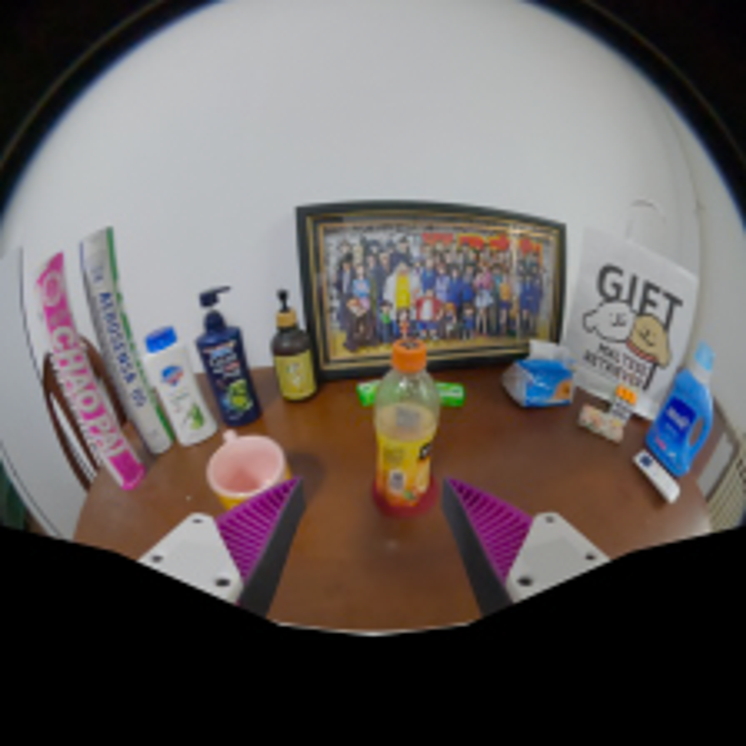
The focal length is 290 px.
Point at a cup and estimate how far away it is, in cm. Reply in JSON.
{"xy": [244, 467], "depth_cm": 33.6}
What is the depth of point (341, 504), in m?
0.353
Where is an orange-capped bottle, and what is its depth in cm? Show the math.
Position in the image: (407, 401)
Edge pixels: (377, 427), (434, 427)
Apparent size = 434 − 377 = 57 px
Actual size ≈ 5.4 cm
Depth = focal length × actual size ÷ apparent size = 290 × 5.4 ÷ 57 = 27.5 cm
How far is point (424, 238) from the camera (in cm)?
53.1
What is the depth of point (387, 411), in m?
0.262
